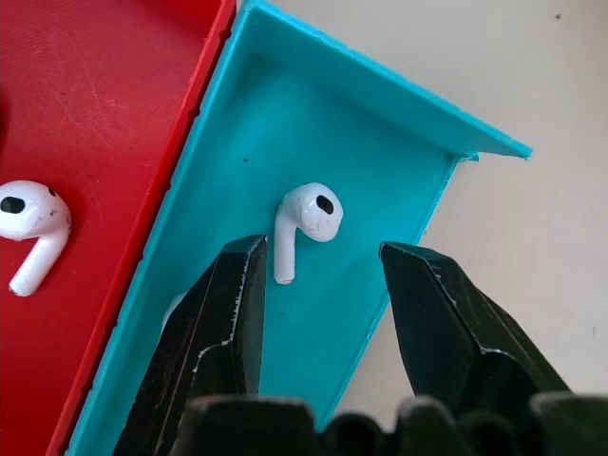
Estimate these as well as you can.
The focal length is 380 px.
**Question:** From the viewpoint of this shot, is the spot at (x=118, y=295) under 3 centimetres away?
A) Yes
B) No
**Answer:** B) No

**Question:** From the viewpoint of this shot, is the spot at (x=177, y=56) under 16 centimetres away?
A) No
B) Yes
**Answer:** B) Yes

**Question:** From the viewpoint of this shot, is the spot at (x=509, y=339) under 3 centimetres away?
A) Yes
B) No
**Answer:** B) No

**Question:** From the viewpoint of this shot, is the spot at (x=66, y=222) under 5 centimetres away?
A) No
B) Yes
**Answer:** A) No

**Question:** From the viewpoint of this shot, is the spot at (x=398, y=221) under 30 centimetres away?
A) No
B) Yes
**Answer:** B) Yes

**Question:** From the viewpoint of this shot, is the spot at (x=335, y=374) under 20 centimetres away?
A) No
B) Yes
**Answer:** B) Yes

